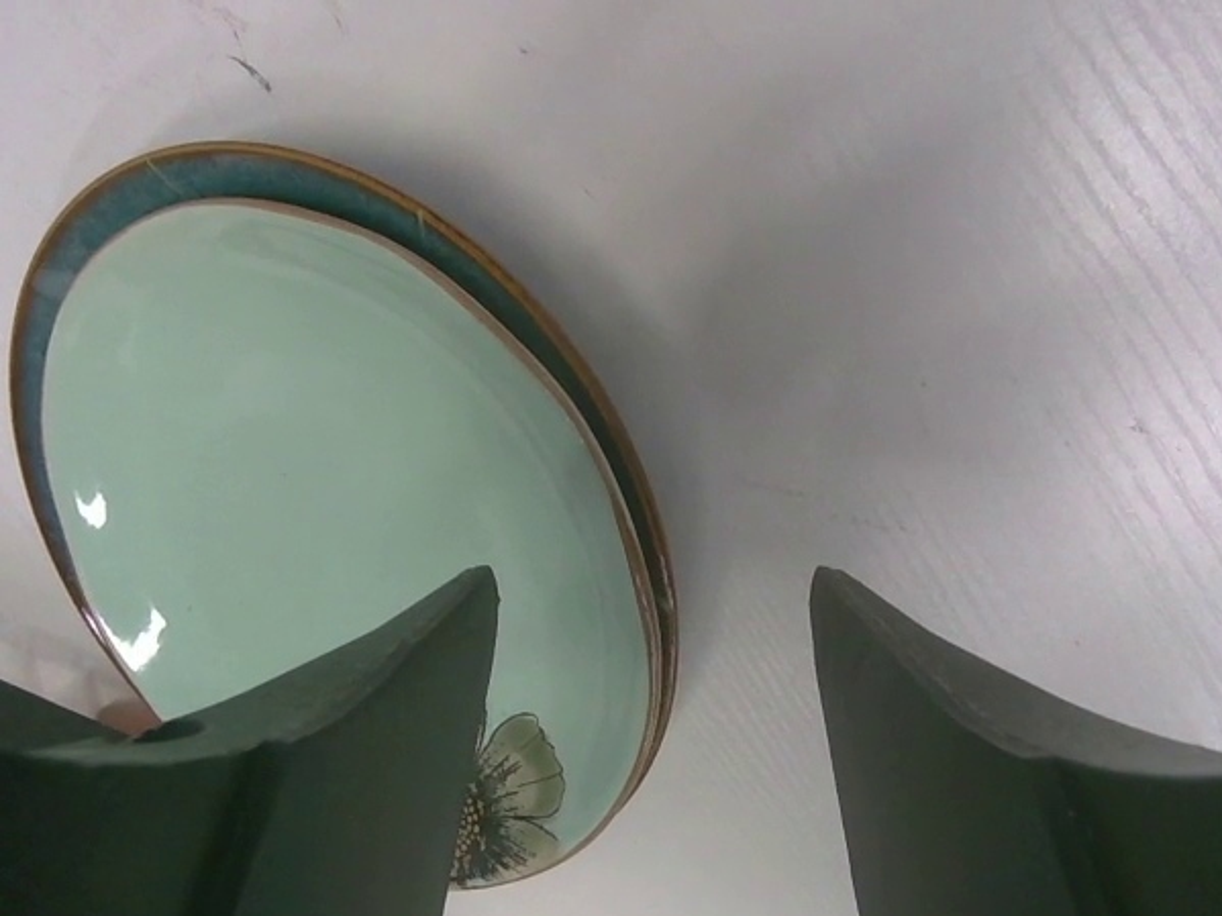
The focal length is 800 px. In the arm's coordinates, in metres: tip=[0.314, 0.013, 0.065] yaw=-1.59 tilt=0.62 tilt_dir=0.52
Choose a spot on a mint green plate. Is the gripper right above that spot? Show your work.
Mint green plate: at (292, 429)
Going straight down, the gripper lands at: (725, 498)
Gap right in the image ≈ -0.117 m
Gap up in the image ≈ 0.012 m
Image right, in the arm's axes = (cos(yaw), sin(yaw)) = (cos(-1.59), sin(-1.59)) = (-0.019, -1.000)
Image up, in the arm's axes = (-sin(yaw), cos(yaw)) = (1.000, -0.019)
Move = gap right × image right + gap up × image up = -0.117 × (-0.019, -1.000) + 0.012 × (1.000, -0.019) = (0.014, 0.117) m
New position = tip + move = (0.314, 0.013) + (0.014, 0.117) = (0.328, 0.130) m
Length of the move = √(0.014² + 0.117²) = 0.118 m
Lined up (within 0.02 m)? 0.118 ≥ 0.02, so no
